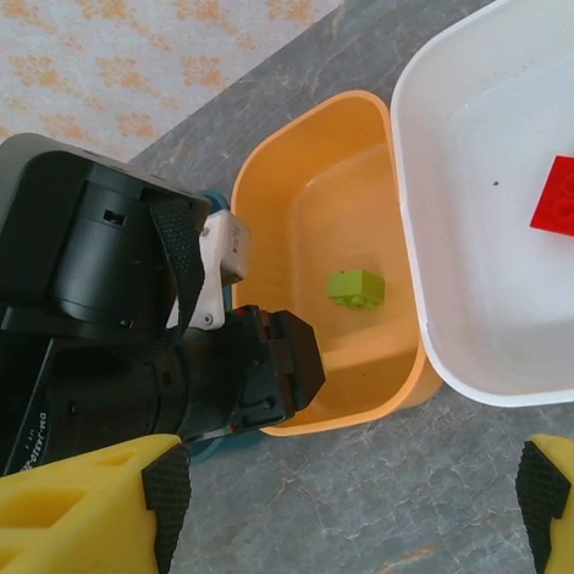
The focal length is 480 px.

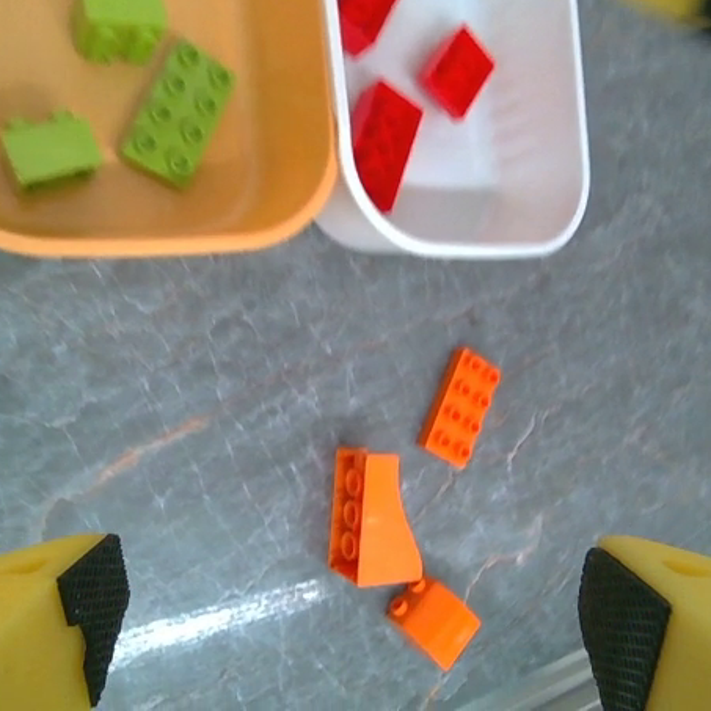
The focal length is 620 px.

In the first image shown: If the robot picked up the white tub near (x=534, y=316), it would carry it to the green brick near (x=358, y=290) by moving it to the left in the frame.
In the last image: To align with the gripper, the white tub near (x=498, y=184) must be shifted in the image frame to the left.
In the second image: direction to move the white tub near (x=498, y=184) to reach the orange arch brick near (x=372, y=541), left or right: left
